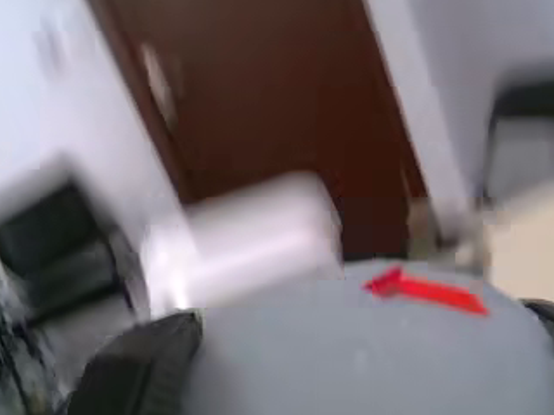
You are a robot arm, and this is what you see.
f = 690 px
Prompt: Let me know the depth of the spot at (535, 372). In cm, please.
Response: About 7.9 centimetres from the camera.

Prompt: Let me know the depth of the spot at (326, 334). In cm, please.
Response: About 9.2 centimetres from the camera.

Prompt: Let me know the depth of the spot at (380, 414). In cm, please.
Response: About 7.8 centimetres from the camera.

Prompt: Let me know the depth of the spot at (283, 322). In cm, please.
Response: About 9.6 centimetres from the camera.

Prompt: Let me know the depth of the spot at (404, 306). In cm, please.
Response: About 9.4 centimetres from the camera.

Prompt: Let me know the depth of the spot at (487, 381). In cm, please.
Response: About 7.9 centimetres from the camera.

